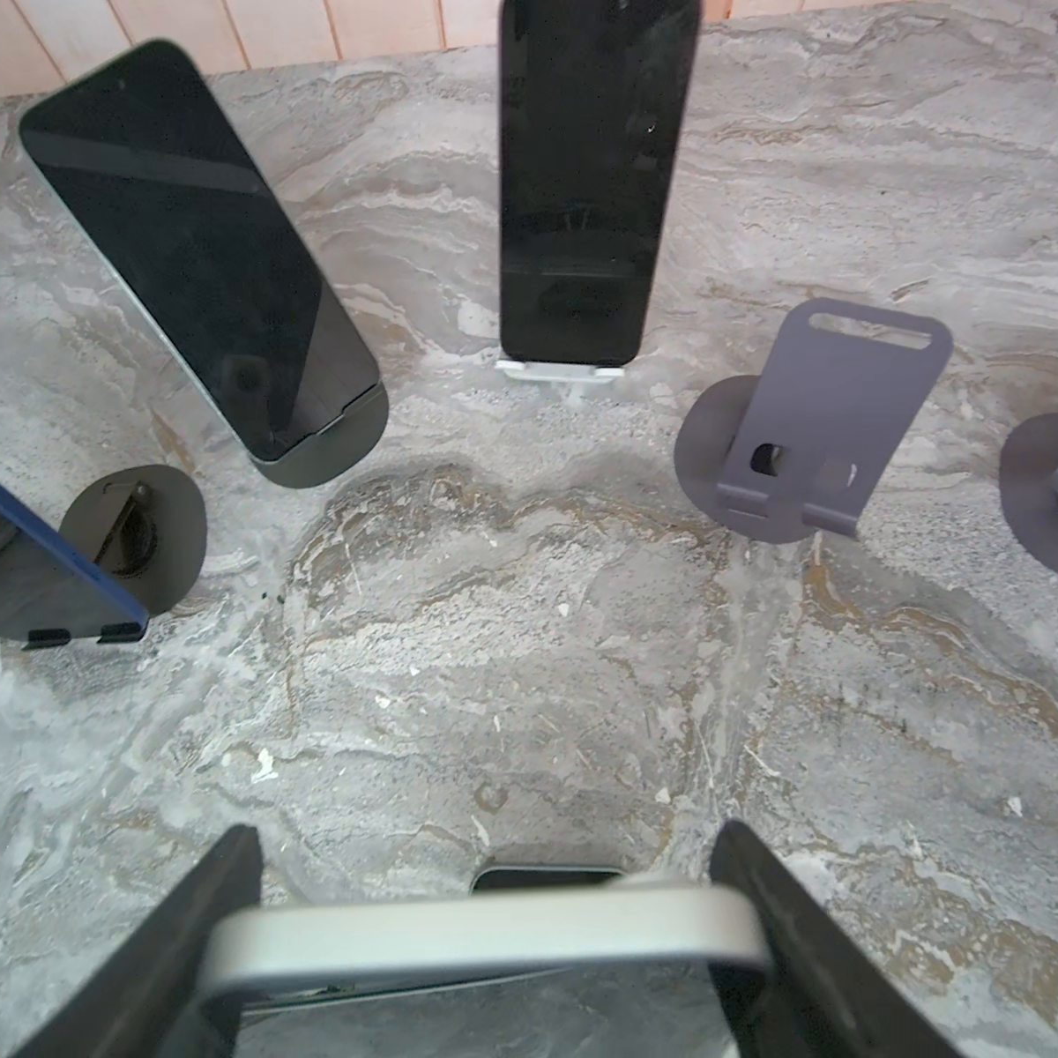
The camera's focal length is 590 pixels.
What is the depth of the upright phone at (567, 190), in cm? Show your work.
Physical size ≈ 7.0 cm
Endpoints: (500, 190), (670, 190)
Apparent size = 670 − 500 = 170 px
Distance = focal length × physical size ÷ apparent size = 590 × 7.0 ÷ 170 = 24.3 cm
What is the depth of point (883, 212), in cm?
34.2
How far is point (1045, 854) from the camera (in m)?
0.238
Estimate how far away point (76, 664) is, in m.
0.296
